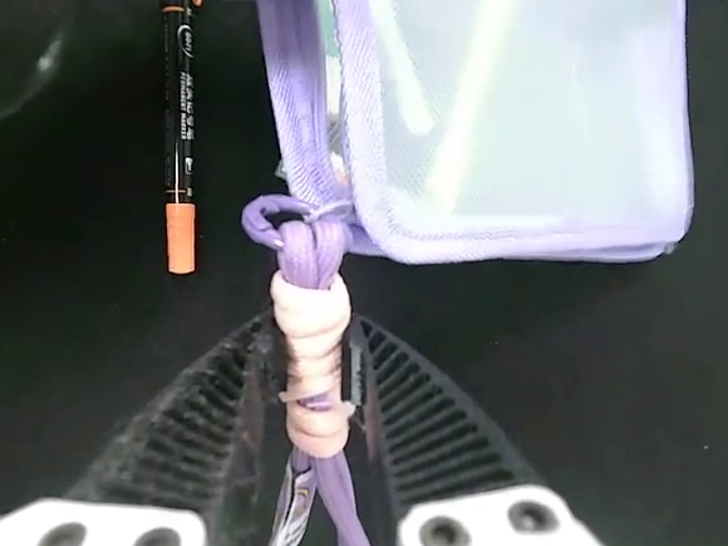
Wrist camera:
How far from the camera would you say pixel 149,186 is? Answer in a sentence. Seen from the camera, pixel 149,186 lies at a depth of 21.4 centimetres.
Find the depth of pixel 723,265. Answer in a sentence. Pixel 723,265 appears at a camera distance of 31.2 centimetres.
What's the depth to pixel 143,497? Answer in a sentence. Seen from the camera, pixel 143,497 lies at a depth of 8.3 centimetres.
Determine the distance from pixel 62,165 to pixel 274,59. Answer in a sentence. The real-world distance between pixel 62,165 and pixel 274,59 is approximately 10.5 centimetres.
What's the camera's distance to pixel 274,59? Answer in a sentence. The camera's distance to pixel 274,59 comes out to 14.4 centimetres.
